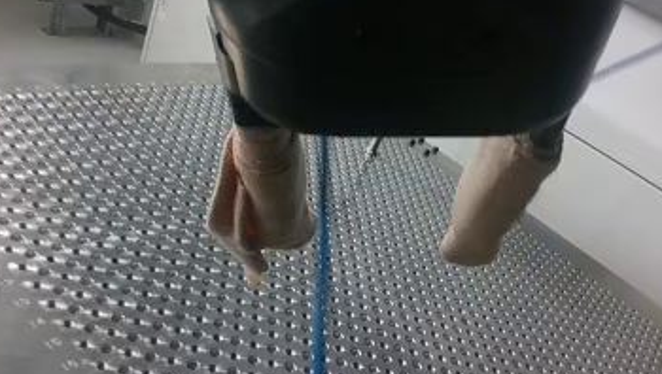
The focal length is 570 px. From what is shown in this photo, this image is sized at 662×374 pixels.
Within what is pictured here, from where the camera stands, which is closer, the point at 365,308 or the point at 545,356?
the point at 365,308

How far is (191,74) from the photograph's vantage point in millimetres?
785

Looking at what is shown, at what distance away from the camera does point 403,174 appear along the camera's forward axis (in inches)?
31.10

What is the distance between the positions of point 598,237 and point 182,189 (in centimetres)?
101.6

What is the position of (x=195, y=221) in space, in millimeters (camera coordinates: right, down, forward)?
(-123, 32, 530)

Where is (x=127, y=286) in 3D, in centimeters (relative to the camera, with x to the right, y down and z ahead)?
(-15.1, 7.4, 43.4)

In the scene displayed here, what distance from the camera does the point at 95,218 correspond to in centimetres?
48.3

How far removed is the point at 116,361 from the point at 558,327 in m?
0.458

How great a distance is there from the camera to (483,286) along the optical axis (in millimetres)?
629

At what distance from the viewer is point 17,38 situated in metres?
2.136

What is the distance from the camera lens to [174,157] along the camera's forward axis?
0.603 meters

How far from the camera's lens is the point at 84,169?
53.0cm

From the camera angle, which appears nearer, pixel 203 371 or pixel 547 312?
pixel 203 371

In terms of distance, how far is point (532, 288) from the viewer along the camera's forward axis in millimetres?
668

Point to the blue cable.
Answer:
(322, 259)

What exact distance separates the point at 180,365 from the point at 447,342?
0.246 m

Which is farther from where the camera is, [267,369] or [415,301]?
[415,301]
